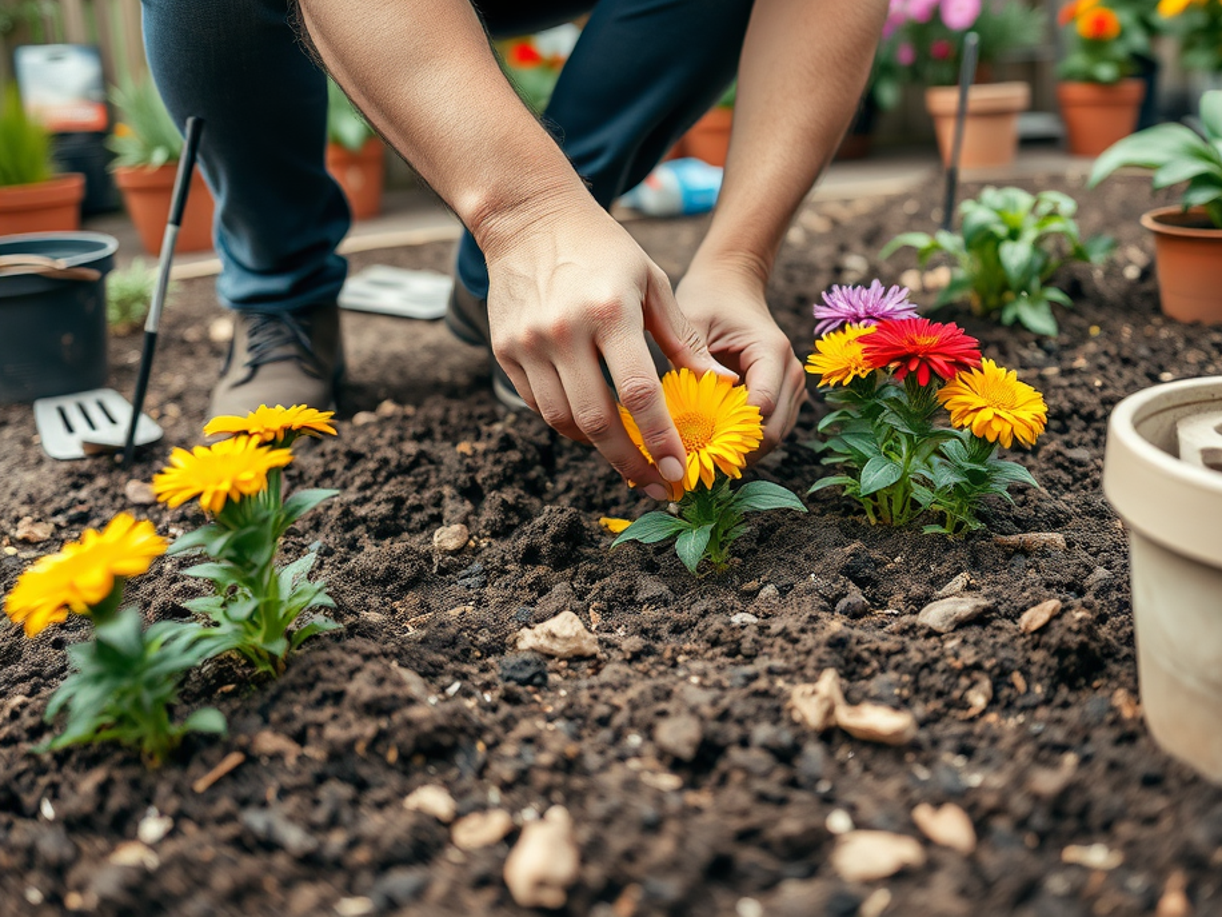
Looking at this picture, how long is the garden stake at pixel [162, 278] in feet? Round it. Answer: 1 ft
